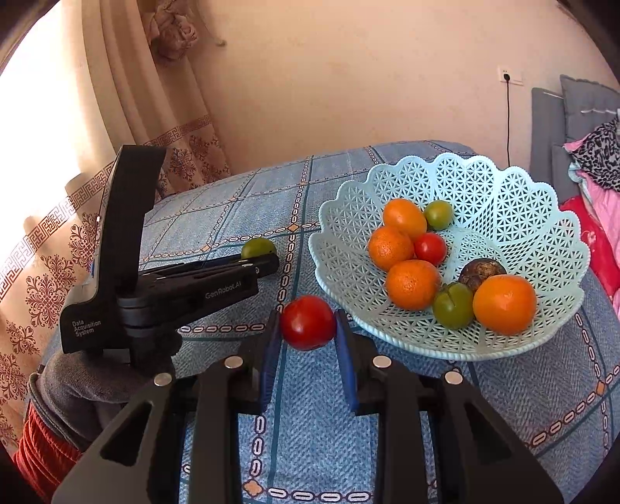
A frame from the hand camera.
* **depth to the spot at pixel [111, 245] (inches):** 3.4
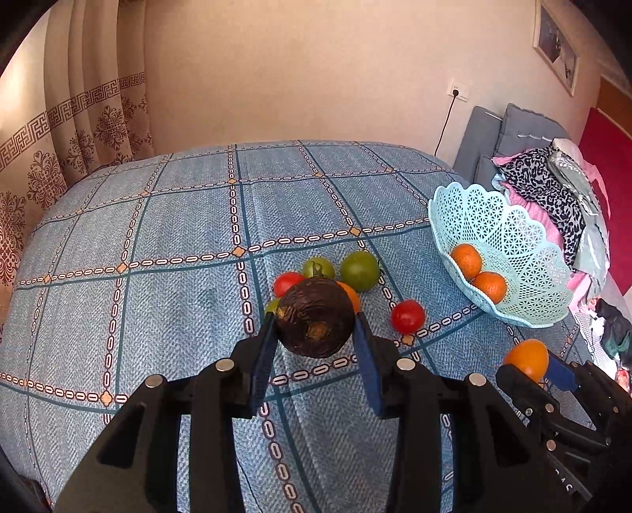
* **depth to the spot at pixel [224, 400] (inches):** 2.4
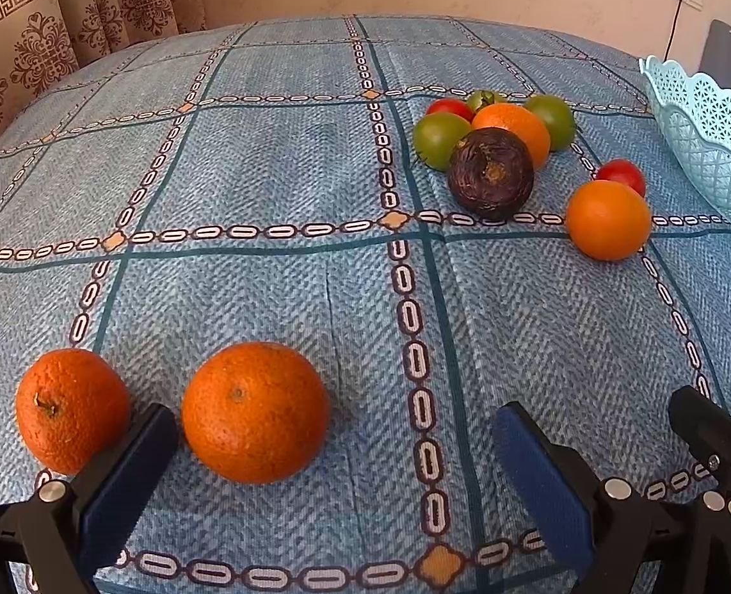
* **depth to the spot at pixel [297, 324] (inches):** 5.3
